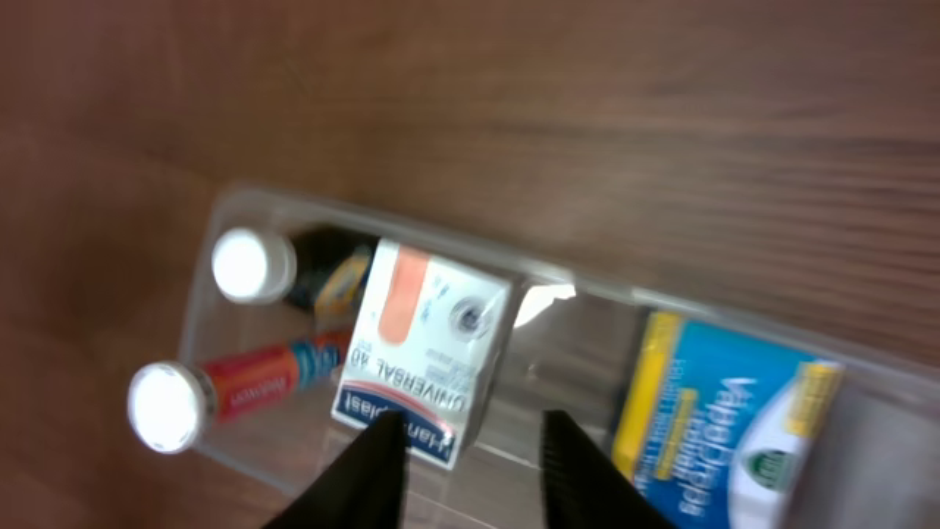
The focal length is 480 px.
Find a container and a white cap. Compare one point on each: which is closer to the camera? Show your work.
Container: at (870, 478), depth ≈ 24.1 cm
White cap: at (253, 256), depth ≈ 20.2 cm
Comparison: 20.2 < 24.1
Answer: white cap
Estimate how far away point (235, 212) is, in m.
0.342
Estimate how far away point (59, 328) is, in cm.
38.6
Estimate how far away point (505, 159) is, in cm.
29.1
